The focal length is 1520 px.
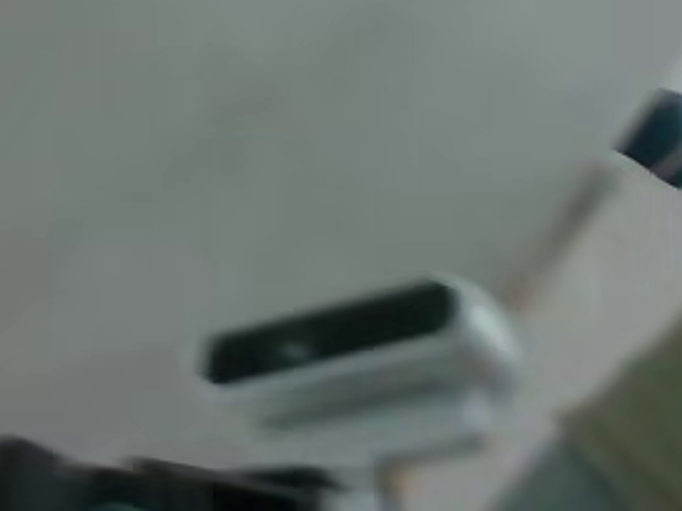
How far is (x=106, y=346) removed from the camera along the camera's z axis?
5.494 feet

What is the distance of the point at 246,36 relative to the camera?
1608 mm

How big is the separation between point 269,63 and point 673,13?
0.432m

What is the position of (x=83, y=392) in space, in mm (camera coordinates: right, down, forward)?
(-284, 152, 1685)

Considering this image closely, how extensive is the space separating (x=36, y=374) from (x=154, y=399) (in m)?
0.133

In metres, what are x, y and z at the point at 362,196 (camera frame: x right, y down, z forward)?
(0.023, -0.064, 1.669)

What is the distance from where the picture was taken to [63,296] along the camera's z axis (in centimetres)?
165.5

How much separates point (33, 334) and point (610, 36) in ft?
2.304

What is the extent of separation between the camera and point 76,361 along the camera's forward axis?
1.676 metres

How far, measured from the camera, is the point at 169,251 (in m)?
1.655

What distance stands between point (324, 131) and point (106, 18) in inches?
10.40

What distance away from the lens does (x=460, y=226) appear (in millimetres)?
1693

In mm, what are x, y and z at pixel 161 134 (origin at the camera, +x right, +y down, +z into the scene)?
(-191, -130, 1621)

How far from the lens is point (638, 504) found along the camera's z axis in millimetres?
1000

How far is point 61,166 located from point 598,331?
622mm

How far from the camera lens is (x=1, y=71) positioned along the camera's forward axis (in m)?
1.583

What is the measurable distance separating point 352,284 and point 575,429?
0.639 meters

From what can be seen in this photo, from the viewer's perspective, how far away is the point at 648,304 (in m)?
1.743
